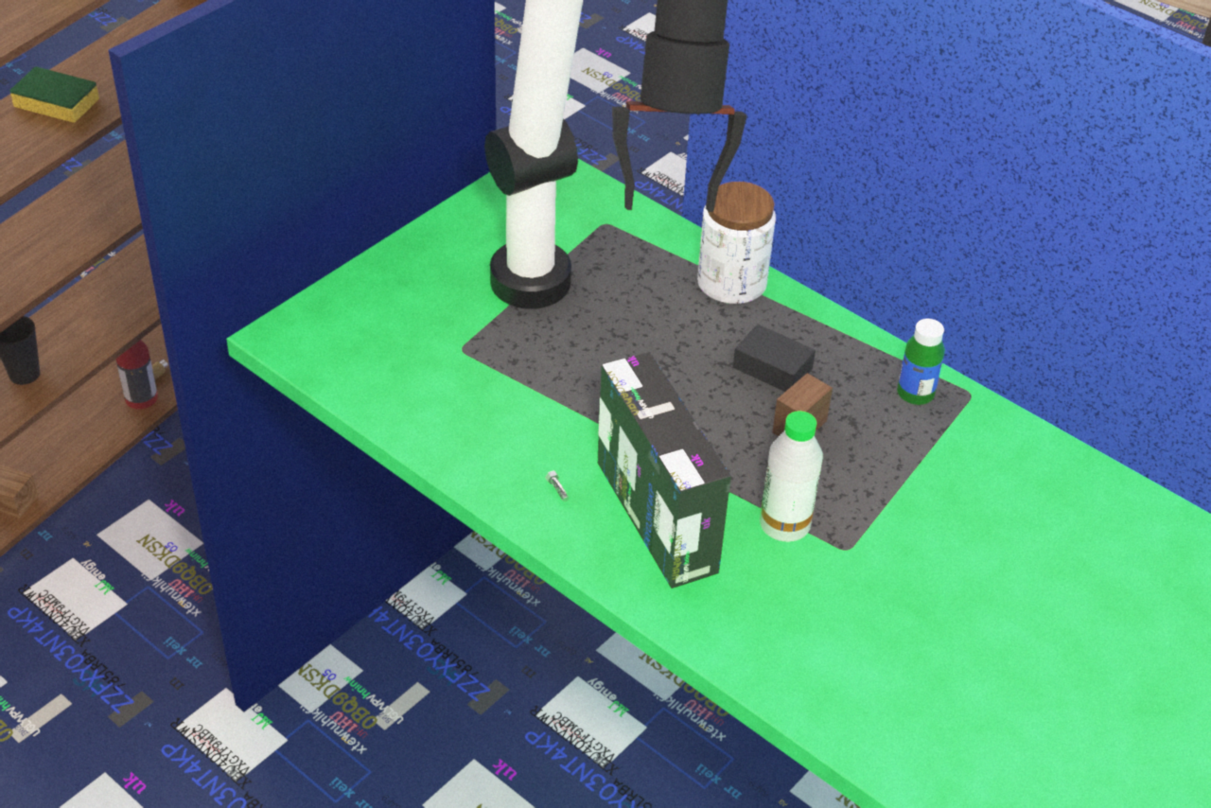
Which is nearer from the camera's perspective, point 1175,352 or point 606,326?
point 606,326

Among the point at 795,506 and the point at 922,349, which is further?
the point at 922,349

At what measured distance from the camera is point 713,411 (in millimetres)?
1953

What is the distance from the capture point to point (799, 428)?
1.727m

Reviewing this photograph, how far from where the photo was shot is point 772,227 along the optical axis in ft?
6.638

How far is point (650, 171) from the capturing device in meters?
3.601

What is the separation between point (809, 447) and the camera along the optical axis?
1741mm

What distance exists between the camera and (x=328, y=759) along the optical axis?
8.423 ft

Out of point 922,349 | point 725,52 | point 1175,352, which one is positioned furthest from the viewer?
point 1175,352

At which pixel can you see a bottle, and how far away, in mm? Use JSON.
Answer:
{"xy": [792, 480], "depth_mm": 1754}

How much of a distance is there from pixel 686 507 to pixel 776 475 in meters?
0.123

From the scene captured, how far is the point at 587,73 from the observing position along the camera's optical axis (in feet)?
12.619

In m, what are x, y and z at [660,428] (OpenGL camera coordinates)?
(0.054, -0.024, -1.724)

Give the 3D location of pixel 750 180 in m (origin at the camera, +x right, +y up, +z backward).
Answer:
(0.214, 0.329, -2.578)

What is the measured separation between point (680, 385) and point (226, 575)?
0.788 meters

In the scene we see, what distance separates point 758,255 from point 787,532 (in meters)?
0.377

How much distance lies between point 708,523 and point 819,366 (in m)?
0.362

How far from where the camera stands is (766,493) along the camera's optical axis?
1794 mm
